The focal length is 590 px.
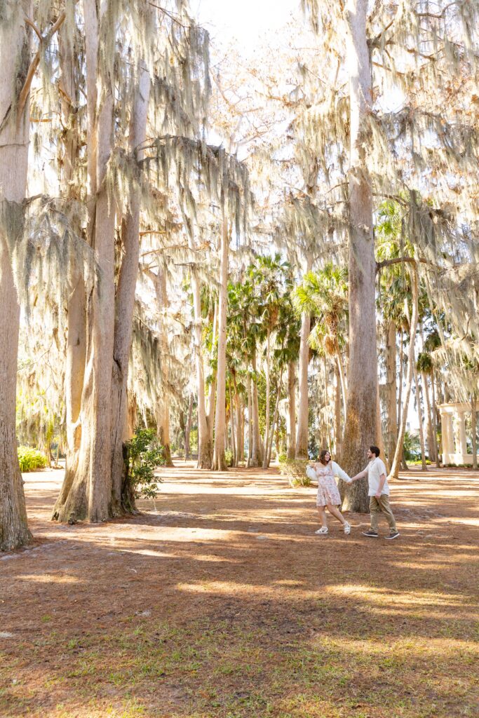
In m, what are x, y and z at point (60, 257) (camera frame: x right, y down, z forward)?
(-2.18, -1.24, 7.14)

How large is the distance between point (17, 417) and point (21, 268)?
60.6 feet

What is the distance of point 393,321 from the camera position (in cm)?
2358

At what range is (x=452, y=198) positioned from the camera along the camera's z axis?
48.7ft

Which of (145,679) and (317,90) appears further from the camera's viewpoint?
(317,90)

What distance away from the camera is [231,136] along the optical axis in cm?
2030

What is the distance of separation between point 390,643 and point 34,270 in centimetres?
553

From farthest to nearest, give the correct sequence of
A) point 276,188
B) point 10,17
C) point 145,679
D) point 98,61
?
point 276,188 → point 98,61 → point 10,17 → point 145,679

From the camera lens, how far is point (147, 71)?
9453mm

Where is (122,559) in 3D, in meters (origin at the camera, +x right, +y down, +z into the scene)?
(-1.32, 2.27, 6.62)

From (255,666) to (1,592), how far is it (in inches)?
111

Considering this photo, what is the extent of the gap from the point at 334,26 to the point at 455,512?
32.6 feet

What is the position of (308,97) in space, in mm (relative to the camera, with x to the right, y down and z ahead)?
(1674, -6298, 14109)

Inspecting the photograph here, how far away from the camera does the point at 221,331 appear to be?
2108 centimetres

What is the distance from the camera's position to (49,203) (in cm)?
737

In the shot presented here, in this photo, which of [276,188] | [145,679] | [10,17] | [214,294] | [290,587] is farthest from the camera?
[214,294]

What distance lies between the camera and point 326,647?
152 inches

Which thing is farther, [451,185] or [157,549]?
[451,185]

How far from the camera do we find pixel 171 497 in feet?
43.3

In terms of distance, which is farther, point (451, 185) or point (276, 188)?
point (276, 188)

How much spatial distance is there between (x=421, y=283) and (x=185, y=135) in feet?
43.5

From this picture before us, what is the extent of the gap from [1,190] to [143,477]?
5146 millimetres

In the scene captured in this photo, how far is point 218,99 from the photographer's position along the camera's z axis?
1998 centimetres
